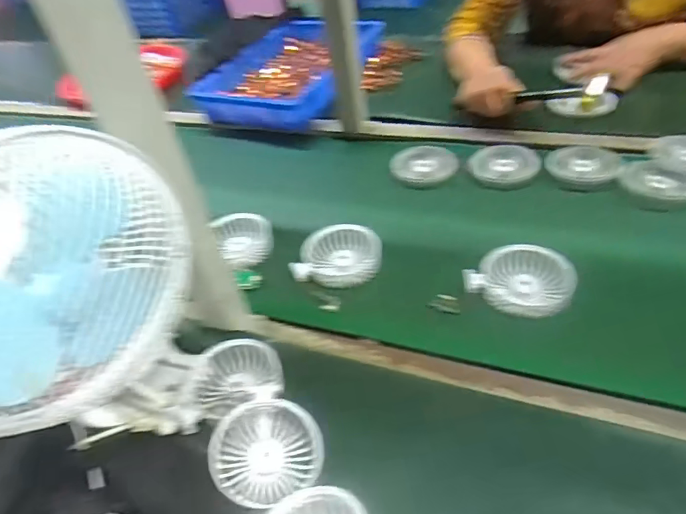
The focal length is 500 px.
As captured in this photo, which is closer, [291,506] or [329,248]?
[291,506]

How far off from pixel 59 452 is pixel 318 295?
11.84 inches

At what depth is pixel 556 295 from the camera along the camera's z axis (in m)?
0.520

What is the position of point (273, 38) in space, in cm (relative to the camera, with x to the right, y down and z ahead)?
(-14.9, -46.6, 105.4)

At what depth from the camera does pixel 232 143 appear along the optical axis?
873mm

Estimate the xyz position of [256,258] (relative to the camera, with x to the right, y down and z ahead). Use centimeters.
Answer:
(-11.2, 0.2, 64.3)

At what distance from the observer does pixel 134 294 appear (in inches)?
17.45

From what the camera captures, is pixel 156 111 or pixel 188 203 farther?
pixel 188 203

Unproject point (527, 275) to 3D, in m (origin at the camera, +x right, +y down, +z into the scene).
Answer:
(0.204, 0.021, 0.553)

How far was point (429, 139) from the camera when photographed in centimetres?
80.8

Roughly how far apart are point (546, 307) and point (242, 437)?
32.5cm

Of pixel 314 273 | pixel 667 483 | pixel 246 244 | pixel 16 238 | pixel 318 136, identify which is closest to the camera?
pixel 16 238

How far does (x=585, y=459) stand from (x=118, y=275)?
419 millimetres

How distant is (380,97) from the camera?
50.29 inches

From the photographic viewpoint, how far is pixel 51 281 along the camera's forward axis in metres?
0.373

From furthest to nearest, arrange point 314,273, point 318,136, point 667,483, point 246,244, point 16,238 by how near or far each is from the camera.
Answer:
1. point 318,136
2. point 246,244
3. point 314,273
4. point 667,483
5. point 16,238

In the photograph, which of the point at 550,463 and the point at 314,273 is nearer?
the point at 550,463

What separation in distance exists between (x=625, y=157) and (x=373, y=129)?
0.375 meters

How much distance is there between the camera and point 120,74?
380 mm

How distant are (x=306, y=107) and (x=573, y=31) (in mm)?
551

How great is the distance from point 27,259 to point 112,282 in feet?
0.264

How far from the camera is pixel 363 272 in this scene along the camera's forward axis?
59.4 cm

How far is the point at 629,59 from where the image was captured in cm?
79.7
